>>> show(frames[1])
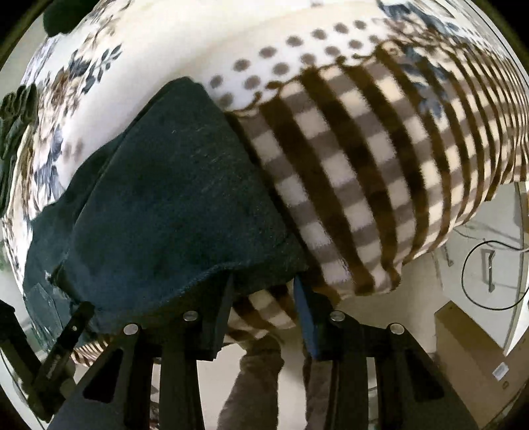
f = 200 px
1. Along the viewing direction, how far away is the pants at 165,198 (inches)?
4.2
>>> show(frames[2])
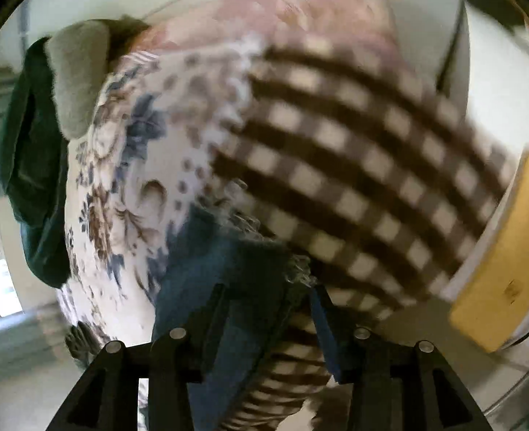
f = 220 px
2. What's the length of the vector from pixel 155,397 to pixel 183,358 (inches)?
0.8
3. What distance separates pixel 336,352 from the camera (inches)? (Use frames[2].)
2.5
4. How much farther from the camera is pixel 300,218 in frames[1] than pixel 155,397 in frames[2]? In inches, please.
2.5
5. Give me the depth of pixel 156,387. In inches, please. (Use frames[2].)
1.6
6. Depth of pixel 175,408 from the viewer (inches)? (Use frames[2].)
1.4
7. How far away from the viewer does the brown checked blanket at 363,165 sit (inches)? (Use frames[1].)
3.4
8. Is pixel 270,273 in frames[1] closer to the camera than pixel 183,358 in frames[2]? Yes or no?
No
